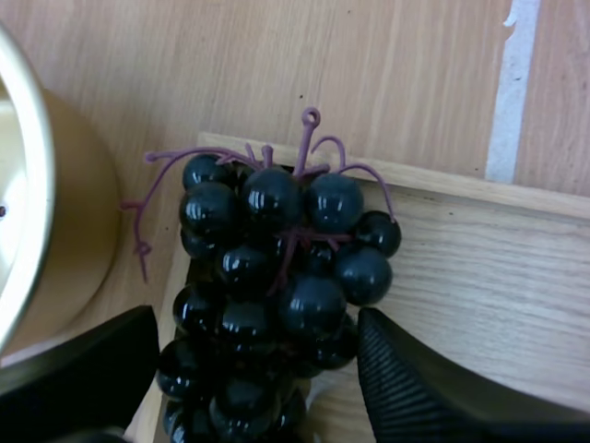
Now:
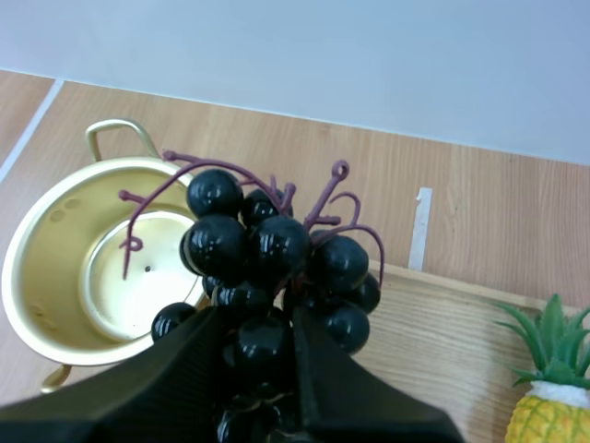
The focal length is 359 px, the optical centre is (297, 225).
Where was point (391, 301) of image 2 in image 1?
[455, 246]
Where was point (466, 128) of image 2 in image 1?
out of view
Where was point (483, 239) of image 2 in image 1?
out of view
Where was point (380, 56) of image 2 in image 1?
out of view
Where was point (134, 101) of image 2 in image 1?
out of view
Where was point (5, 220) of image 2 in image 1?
out of view
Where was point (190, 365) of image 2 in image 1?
on the gripper
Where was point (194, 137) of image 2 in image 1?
out of view
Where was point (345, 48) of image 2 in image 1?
out of view
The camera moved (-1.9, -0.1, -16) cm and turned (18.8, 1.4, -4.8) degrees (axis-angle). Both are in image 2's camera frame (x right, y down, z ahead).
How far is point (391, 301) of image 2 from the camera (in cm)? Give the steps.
Match in image 1: (455, 246)
Lens distortion: small
Corrected for the turn = (455, 246) rotated by (-18.8, -1.4, 4.8) degrees = (450, 384)
Disparity in y = 384 - 301 = 83 px
Pixels from centre = 384 - 225 = 159 px
Depth = (focal length · move down - pixels from centre · move ahead) / disparity = (359 · (-0.1) - 159 · (-16)) / 83 = (-35.9 - (-2544)) / 83 = 2508.1 / 83 = 30.2 cm
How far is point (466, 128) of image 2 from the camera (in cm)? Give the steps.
Match in image 1: out of view, so can't triangulate
Estimated depth ≈ 34.4 cm
